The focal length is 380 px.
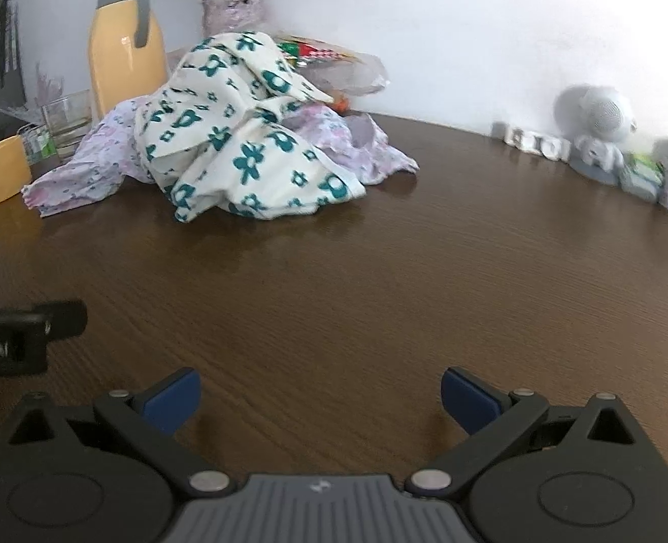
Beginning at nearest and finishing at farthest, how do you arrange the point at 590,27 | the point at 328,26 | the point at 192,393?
the point at 192,393 → the point at 590,27 → the point at 328,26

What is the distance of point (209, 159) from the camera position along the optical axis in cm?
28.0

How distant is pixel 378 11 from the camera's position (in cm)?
54.9

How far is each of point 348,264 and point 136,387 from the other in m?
0.152

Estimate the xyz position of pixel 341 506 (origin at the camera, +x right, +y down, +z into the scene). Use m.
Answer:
(0.001, 0.035, 0.050)

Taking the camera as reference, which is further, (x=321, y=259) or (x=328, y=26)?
(x=328, y=26)

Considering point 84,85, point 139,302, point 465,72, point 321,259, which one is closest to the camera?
point 139,302

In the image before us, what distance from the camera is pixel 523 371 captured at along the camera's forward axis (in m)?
0.174

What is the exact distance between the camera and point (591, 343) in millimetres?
188

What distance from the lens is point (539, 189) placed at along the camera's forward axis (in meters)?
0.378

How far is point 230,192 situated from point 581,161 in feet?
1.595

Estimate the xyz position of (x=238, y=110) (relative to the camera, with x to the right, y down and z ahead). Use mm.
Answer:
(-76, -131, 283)

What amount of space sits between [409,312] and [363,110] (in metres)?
0.548

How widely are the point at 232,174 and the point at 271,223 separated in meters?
0.053

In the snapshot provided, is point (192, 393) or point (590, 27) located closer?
point (192, 393)

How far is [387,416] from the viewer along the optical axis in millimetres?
155

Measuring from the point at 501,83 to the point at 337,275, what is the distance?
486 millimetres

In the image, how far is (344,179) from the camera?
30.1 cm

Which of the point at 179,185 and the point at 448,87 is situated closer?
the point at 179,185

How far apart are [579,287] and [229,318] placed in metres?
0.237

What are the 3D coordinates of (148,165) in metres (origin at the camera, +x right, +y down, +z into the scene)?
(-0.155, -0.090, 0.285)

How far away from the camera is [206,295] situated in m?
0.220

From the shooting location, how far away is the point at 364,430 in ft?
0.489
